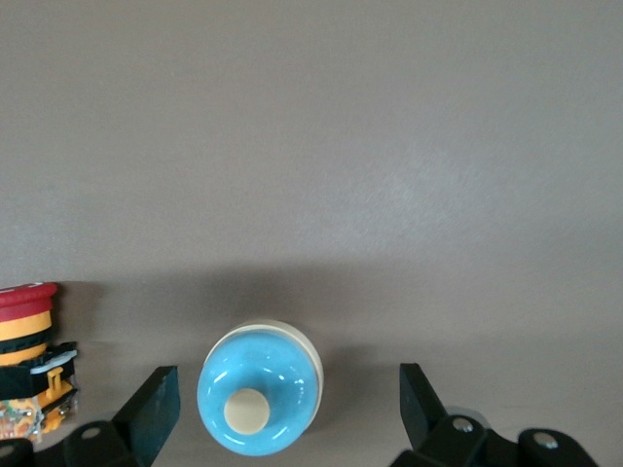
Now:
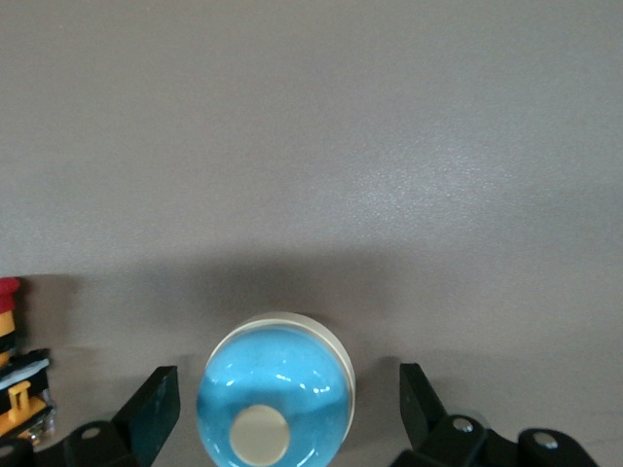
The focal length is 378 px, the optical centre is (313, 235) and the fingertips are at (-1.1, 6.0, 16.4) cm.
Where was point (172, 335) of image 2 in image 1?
[179, 334]
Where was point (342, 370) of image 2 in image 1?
[312, 366]
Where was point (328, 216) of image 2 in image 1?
[319, 238]
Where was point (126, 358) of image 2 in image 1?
[140, 352]
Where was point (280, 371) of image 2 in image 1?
[264, 365]
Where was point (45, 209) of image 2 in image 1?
[79, 228]
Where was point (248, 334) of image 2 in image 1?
[240, 336]
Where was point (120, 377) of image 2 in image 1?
[134, 367]
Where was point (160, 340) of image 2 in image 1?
[169, 337]
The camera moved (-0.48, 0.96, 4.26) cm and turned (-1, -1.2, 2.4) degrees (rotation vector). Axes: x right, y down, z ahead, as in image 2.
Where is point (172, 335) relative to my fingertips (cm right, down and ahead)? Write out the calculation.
In image 1: (179, 334)
Lens distortion: small
Without the rotation = (179, 334) rotated by (1, 1.2, -2.4) degrees = (192, 332)
Parallax in x = 192 - 172 = 20 px
Pixels from centre = 192 - 313 = -121 px
Depth = (focal length * move right - pixels from centre * move ahead) / parallax = (378 * (-0.48) - (-121) * 4.26) / 20 = (-181.44 - (-515.46)) / 20 = 334.02 / 20 = 16.7 cm
Right of the camera = (x - centre x) * depth / focal length = (172 - 313) * 16.7 / 378 = -6.2 cm
Down from the camera = (y - centre y) * depth / focal length = (335 - 235) * 16.7 / 378 = 4.4 cm
From the fingertips = (right, down, depth) - fingertips = (-6.2, 4.4, 16.7) - (-1.1, 6.0, 16.4) = (-5.1, -1.6, 0.3) cm
Is that point where the fingertips would close? no
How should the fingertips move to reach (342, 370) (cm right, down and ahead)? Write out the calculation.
In image 1: (312, 366)
Lens distortion: small
Without the rotation = (312, 366) rotated by (1, 1.2, -2.4) degrees = (325, 358)
Parallax in x = 325 - 342 = -17 px
Pixels from centre = 325 - 313 = 12 px
Depth = (focal length * move right - pixels from centre * move ahead) / parallax = (378 * (-0.48) - 12 * 4.26) / (-17) = (-181.44 - 51.12) / (-17) = -232.56 / (-17) = 13.7 cm
Right of the camera = (x - centre x) * depth / focal length = (342 - 313) * 13.7 / 378 = 1.1 cm
Down from the camera = (y - centre y) * depth / focal length = (370 - 235) * 13.7 / 378 = 4.9 cm
From the fingertips = (right, down, depth) - fingertips = (1.1, 4.9, 13.7) - (-1.1, 6.0, 16.4) = (2.2, -1.1, -2.7) cm
Is that point where the fingertips would close? maybe
